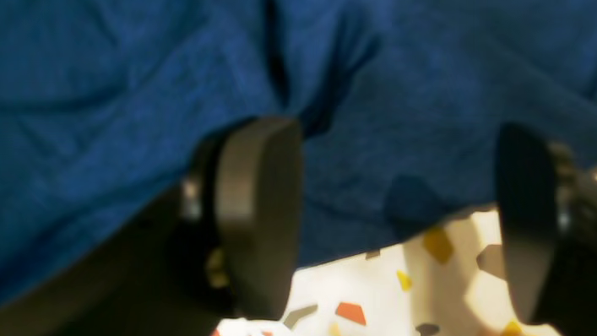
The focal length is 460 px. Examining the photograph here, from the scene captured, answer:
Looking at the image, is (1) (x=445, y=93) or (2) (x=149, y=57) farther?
(2) (x=149, y=57)

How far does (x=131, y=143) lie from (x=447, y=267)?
15.5 cm

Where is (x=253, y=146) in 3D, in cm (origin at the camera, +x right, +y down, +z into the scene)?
(-0.8, -0.4, 9.3)

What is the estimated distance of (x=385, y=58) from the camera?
17.3 centimetres

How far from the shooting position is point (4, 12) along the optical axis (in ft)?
0.929

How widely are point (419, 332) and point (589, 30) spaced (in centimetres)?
12.7

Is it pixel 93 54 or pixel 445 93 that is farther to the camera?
pixel 93 54

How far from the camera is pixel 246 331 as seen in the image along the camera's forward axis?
22.2cm

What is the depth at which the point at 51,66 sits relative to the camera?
0.879 ft

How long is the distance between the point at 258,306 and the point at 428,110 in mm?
104

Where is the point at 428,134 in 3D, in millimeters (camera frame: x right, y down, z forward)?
(49, -13, 168)

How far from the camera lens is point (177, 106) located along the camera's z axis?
8.42 inches

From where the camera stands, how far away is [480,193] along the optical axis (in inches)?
6.24

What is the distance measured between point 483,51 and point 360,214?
0.253ft

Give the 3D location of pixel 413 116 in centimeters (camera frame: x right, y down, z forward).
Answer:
(4.3, -1.9, 17.1)

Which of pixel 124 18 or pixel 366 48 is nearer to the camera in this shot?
pixel 366 48

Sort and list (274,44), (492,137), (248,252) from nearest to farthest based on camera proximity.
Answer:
(248,252) → (492,137) → (274,44)

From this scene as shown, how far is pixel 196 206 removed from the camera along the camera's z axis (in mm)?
88

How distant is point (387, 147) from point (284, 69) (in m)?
0.051

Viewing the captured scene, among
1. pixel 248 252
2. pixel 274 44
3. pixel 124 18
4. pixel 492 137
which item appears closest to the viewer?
pixel 248 252

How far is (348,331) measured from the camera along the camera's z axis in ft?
0.635

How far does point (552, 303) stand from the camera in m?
0.081
